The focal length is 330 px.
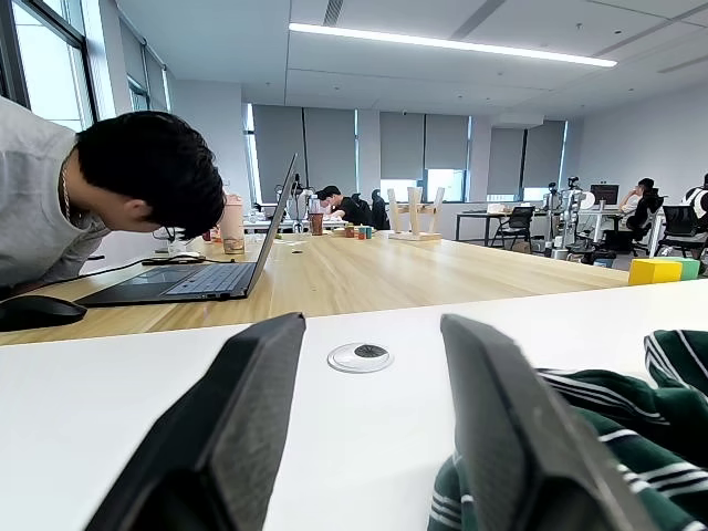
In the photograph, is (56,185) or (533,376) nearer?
(533,376)

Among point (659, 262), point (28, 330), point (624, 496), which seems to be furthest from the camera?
point (659, 262)

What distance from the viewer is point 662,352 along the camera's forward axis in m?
0.205

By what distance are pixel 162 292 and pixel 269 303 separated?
0.170m

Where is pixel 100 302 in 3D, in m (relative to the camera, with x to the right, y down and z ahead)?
(-0.366, 0.022, 0.470)

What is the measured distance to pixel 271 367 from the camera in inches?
2.88

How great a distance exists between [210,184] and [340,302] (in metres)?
0.299

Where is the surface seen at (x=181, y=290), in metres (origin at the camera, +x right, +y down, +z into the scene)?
(-0.277, 0.005, 0.520)

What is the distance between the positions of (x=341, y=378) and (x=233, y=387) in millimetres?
172

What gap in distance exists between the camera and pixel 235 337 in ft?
0.246

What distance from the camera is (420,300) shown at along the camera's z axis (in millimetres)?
497

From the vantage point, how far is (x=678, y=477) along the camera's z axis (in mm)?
119

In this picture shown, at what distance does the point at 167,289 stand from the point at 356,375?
433 mm

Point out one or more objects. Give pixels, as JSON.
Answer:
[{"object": "shirt", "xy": [621, 433]}, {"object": "laptop", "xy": [212, 269]}, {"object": "wooden desk", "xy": [365, 277]}]

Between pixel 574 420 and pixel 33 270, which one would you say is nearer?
pixel 574 420

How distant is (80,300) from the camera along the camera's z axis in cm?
47.7

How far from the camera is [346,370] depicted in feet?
0.771

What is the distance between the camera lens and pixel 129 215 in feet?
1.756
